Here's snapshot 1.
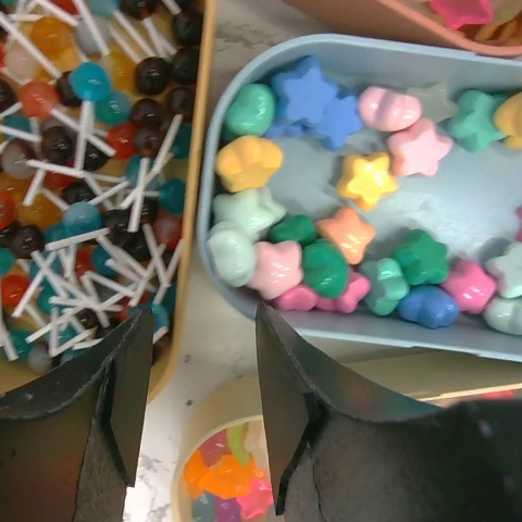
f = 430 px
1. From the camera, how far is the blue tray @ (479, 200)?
approx. 18.1 centimetres
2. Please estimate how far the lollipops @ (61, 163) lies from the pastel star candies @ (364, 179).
approx. 11.8 centimetres
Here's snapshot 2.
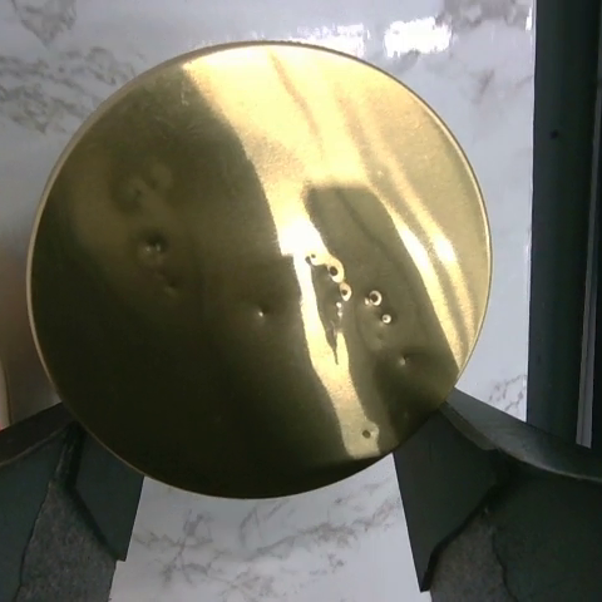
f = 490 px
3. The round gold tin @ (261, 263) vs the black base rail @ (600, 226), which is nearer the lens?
the round gold tin
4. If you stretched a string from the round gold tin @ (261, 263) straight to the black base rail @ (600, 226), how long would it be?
approx. 15.3 centimetres
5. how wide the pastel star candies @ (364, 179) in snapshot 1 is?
approx. 2.2 centimetres
